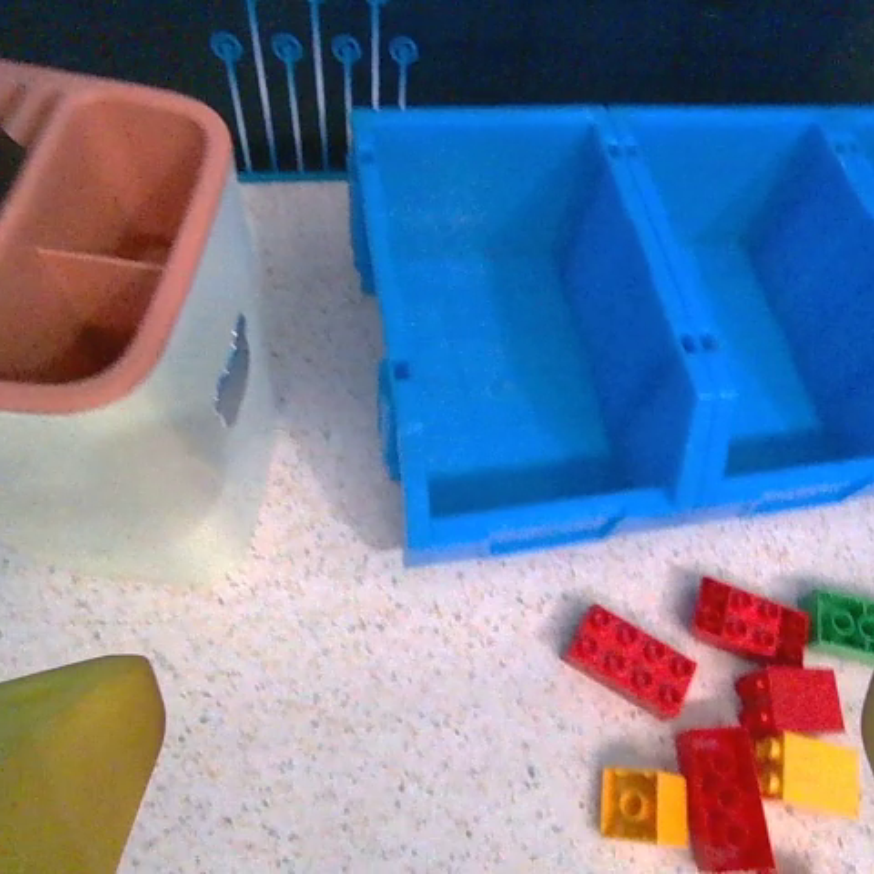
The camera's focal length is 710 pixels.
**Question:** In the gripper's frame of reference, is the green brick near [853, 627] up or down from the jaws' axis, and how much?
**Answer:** It's 19.9 cm down.

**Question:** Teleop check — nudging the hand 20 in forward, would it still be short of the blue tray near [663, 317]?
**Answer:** no

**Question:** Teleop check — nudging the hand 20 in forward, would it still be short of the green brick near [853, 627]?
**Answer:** no

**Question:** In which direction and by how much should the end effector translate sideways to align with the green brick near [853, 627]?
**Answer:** Should be 19.1 cm to the right.

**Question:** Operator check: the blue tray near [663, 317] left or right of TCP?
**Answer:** I'd say right.

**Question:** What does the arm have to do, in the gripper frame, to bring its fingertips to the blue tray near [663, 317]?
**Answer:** You'd move 7.7 cm to the right, 3.7 cm down and 28.0 cm forward.

